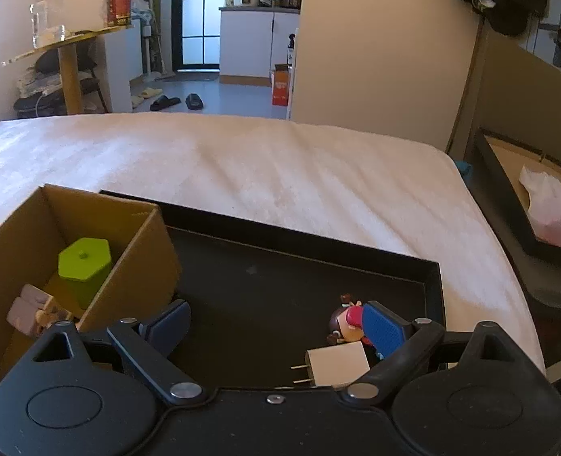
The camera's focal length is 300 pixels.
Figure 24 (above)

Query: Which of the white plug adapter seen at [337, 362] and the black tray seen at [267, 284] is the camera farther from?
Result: black tray
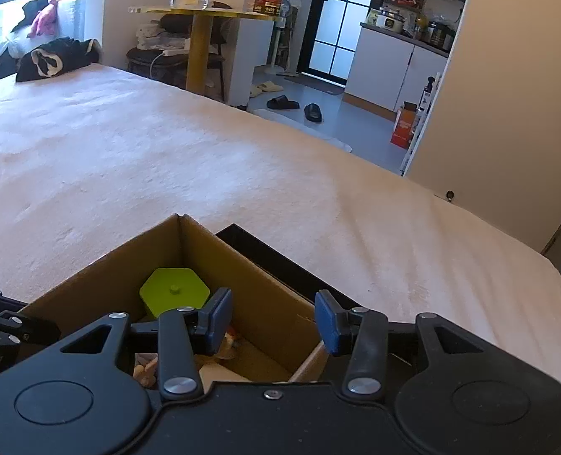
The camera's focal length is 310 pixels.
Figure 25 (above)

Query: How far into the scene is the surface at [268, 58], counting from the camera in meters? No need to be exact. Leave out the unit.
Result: 2.90
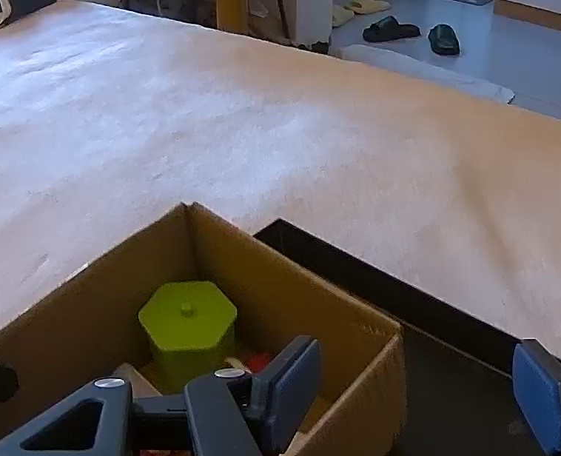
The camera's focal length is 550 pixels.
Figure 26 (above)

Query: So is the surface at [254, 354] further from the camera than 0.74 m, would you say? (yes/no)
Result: no
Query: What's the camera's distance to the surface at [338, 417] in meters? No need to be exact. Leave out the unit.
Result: 0.21
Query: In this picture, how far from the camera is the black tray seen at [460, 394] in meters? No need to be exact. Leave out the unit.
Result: 0.31
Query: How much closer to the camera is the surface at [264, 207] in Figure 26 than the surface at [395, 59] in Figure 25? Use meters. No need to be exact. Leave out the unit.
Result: 1.69
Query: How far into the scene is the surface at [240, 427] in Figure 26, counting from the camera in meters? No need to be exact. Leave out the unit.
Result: 0.08
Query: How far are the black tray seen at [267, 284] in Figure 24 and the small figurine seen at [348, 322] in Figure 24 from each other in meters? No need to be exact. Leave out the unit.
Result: 0.09
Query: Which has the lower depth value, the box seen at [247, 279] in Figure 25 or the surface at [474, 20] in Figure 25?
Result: box seen at [247, 279] in Figure 25
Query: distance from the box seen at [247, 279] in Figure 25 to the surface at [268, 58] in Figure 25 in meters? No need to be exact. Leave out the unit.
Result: 3.21
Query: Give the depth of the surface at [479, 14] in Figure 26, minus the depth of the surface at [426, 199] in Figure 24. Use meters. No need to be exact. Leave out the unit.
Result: 2.05
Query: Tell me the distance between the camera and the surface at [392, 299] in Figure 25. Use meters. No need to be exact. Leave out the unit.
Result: 0.36
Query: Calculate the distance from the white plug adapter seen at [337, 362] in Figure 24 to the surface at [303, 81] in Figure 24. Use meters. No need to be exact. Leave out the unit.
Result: 1.46
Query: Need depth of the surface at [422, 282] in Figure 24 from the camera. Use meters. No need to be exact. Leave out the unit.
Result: 0.29
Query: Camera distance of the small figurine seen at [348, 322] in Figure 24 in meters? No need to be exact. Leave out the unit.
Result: 0.22
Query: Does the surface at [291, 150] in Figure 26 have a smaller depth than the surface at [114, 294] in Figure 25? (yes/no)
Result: no
